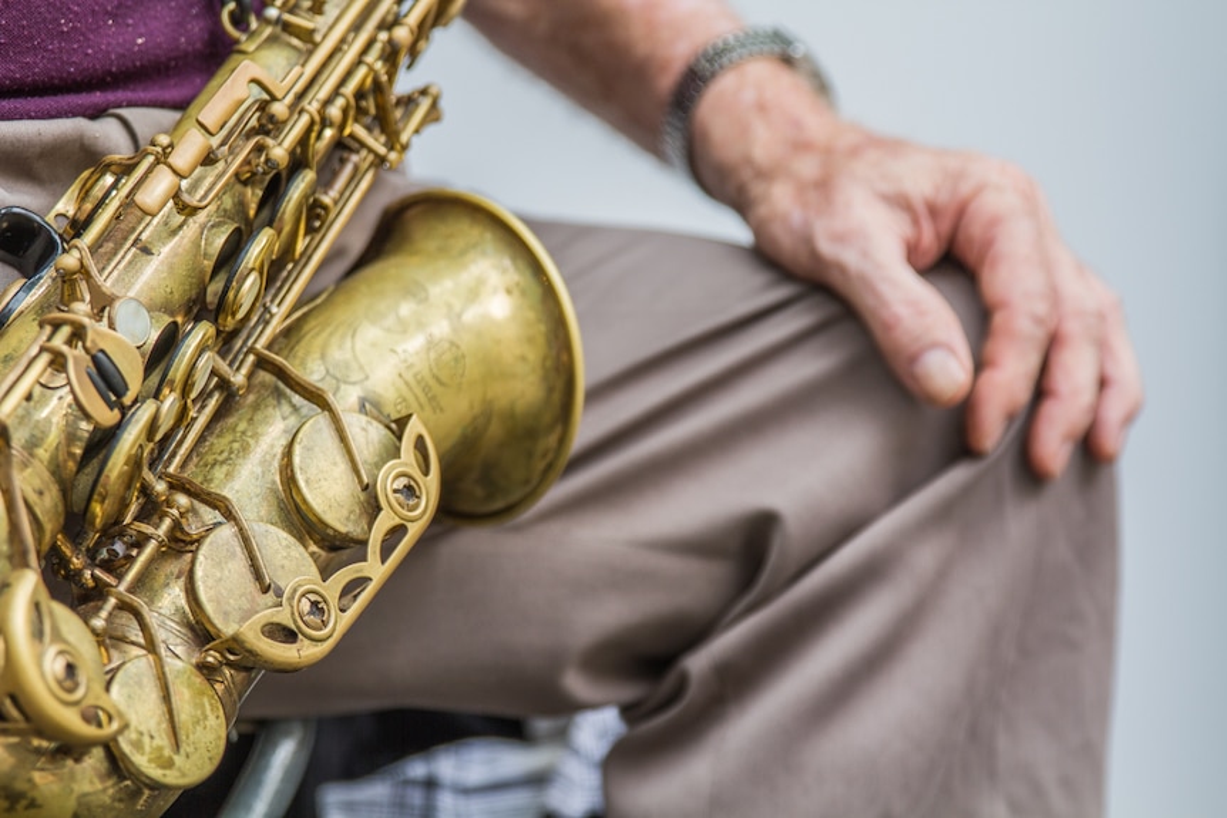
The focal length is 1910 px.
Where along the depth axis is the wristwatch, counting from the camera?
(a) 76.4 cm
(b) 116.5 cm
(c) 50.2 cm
a
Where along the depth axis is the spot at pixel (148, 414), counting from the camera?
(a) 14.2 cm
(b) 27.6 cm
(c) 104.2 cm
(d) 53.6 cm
d
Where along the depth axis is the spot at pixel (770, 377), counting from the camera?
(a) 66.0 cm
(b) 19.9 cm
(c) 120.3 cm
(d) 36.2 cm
a
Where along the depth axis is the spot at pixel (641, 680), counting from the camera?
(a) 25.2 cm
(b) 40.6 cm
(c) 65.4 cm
c
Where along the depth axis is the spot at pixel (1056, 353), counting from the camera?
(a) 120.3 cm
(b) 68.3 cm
b
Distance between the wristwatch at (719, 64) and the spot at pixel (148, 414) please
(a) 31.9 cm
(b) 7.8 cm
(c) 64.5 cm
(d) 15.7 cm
a
